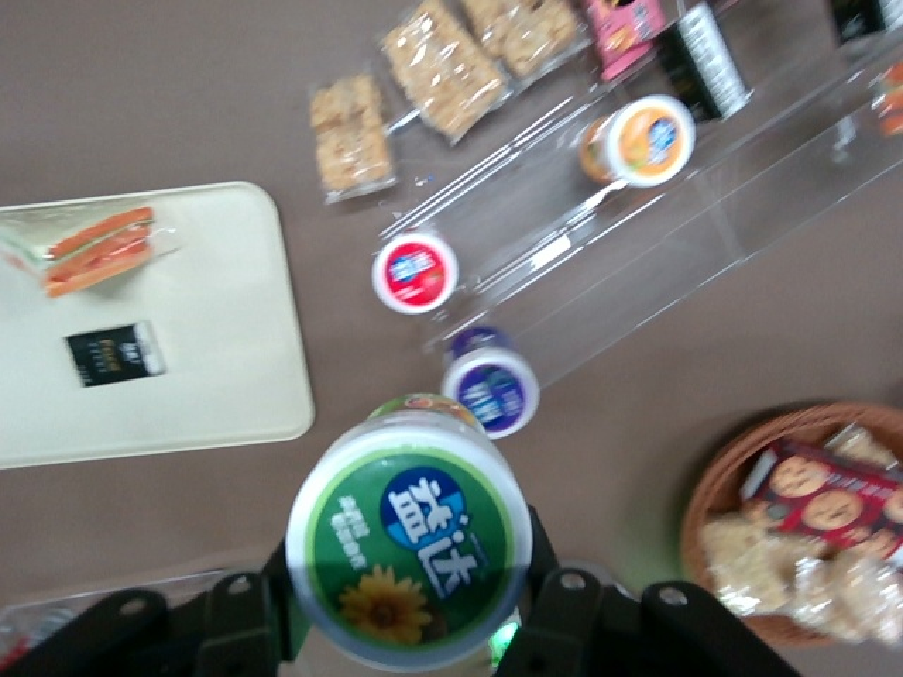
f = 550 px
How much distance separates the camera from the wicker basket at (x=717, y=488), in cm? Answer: ~55.9 cm
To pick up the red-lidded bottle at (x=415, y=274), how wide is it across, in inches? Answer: ~2.3 in
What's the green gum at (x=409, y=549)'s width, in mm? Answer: ~54 mm
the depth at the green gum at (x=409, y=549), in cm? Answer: ~11.9 cm
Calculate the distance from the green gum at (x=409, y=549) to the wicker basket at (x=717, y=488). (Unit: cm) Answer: ~53.2 cm
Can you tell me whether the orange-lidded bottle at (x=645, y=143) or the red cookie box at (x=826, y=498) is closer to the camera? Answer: the orange-lidded bottle
